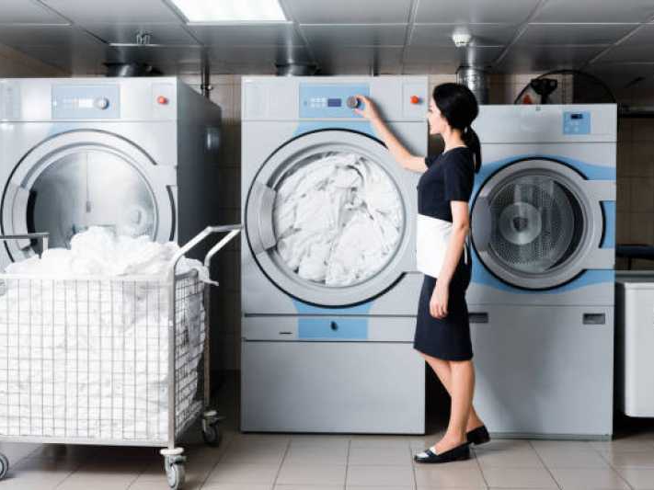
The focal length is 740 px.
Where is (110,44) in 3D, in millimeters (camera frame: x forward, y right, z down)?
(3927, -1143, -1061)

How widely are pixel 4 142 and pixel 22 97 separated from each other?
216 mm

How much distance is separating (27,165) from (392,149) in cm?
165

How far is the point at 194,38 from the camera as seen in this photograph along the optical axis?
3.81 metres

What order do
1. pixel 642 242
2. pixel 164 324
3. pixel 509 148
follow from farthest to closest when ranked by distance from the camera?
pixel 642 242 > pixel 509 148 > pixel 164 324

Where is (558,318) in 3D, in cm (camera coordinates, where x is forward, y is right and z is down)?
(327, 103, 33)

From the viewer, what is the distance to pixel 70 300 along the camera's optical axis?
263 centimetres

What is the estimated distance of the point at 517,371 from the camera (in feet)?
10.8

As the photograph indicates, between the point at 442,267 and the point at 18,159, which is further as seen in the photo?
the point at 18,159

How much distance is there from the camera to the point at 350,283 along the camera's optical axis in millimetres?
3272

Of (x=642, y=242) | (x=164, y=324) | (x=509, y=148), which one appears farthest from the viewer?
(x=642, y=242)

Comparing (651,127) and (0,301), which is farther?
(651,127)

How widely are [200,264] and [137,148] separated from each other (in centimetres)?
70

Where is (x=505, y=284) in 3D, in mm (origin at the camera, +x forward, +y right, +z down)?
(3272, 792, 176)

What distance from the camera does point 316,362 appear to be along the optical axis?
3276mm

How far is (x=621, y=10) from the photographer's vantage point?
127 inches

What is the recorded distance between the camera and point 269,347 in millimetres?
3291

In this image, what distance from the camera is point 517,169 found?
3253 mm

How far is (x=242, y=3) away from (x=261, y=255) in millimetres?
1109

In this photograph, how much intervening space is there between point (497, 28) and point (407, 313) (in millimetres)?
1444

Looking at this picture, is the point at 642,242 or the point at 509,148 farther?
the point at 642,242

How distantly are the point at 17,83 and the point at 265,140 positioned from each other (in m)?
1.16

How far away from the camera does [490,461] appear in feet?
9.75
